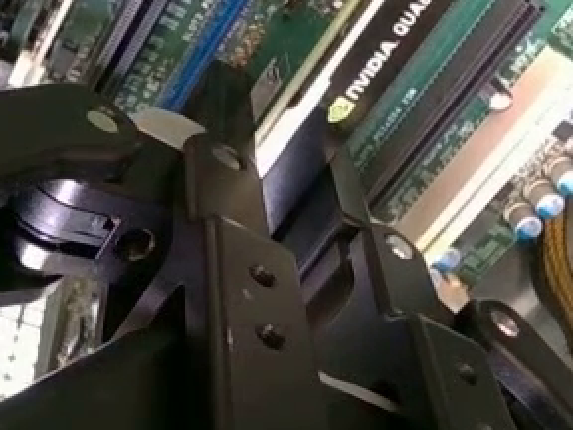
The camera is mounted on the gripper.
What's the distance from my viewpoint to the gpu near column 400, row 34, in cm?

13cm.

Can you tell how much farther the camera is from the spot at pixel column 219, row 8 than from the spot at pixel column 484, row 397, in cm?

9cm.

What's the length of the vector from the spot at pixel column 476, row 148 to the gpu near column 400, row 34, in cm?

9cm.

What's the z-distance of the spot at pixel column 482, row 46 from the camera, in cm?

20cm.

